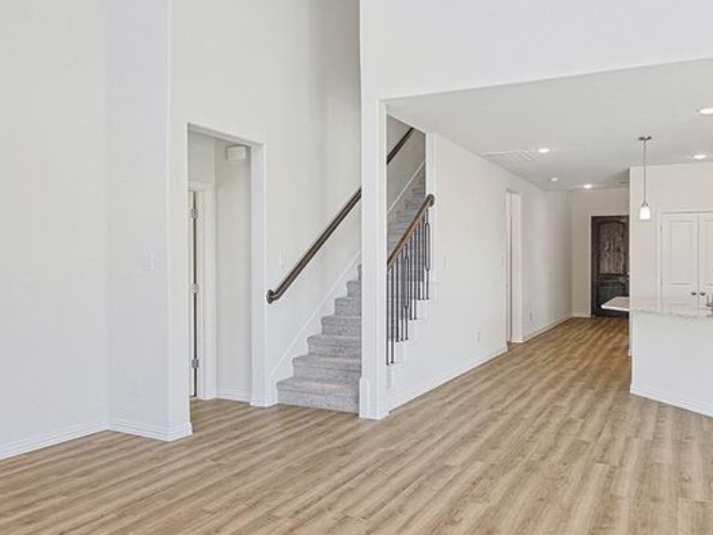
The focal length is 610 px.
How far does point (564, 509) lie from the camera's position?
3.23 metres

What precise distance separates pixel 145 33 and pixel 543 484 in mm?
4316

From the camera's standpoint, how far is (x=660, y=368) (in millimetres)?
5665

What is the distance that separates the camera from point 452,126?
5991mm

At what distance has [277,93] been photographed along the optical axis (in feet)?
19.5

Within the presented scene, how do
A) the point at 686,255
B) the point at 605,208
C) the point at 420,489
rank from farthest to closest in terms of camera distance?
the point at 605,208, the point at 686,255, the point at 420,489

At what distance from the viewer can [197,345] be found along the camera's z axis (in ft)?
20.4

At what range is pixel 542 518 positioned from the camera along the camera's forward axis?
3136 mm

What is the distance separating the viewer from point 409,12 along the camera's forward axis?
4.86m

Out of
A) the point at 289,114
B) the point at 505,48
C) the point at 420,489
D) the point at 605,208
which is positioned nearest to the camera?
the point at 420,489

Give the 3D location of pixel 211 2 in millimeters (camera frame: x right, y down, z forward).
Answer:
(-1177, -2176, 5174)

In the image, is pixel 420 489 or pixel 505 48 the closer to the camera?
pixel 420 489

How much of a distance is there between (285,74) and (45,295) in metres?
2.97

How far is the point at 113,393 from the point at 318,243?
228 cm

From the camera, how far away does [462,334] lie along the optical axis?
7.10m

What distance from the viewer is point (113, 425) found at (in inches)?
201

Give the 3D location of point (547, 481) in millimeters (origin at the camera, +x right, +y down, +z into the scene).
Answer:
(1170, 1303, 3651)

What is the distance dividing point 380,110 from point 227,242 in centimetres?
205

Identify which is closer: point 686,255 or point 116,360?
point 116,360

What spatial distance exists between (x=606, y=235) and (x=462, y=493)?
11244 millimetres

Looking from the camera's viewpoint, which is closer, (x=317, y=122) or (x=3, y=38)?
(x=3, y=38)

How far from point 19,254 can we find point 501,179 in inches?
238

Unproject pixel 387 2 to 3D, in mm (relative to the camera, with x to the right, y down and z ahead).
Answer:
(263, -2144, 4988)
